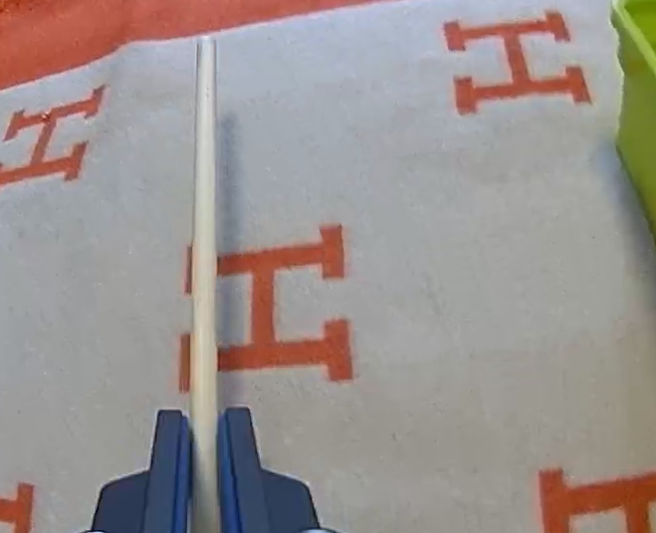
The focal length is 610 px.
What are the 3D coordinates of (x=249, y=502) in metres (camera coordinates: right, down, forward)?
(-0.011, 0.037, 0.091)

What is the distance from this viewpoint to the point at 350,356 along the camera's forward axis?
0.15 metres

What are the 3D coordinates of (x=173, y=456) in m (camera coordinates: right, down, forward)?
(-0.026, 0.034, 0.101)

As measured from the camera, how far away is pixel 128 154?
0.20 meters

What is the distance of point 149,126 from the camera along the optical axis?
0.20 meters

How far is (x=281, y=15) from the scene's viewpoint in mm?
220

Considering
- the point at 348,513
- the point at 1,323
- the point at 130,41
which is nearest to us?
the point at 348,513

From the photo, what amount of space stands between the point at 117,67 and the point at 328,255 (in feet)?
0.41

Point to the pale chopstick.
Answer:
(204, 230)

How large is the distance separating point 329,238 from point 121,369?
0.07m

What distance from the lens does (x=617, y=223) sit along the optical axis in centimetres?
15.5

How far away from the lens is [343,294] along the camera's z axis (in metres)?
0.16

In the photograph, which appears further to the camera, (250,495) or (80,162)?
(80,162)

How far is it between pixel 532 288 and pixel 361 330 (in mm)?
46

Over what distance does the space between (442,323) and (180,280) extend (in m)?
0.07

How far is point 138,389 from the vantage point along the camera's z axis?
0.15 m

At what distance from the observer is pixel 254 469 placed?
0.328 feet

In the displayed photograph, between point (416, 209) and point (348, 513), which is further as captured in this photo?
point (416, 209)
